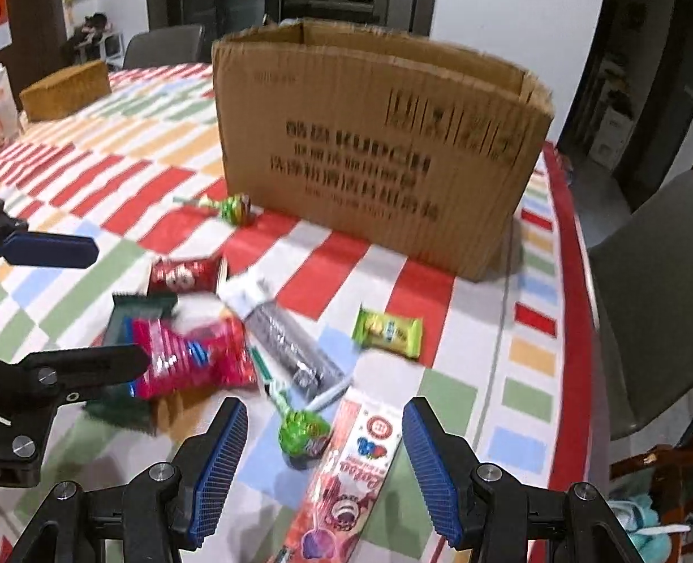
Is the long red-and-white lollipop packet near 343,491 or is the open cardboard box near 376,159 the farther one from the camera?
The open cardboard box.
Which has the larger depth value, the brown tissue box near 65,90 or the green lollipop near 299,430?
The brown tissue box.
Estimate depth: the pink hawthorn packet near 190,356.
About 16.6 centimeters.
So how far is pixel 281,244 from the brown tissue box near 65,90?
About 68.9 centimeters.
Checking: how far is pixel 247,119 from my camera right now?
About 23.1 centimeters.
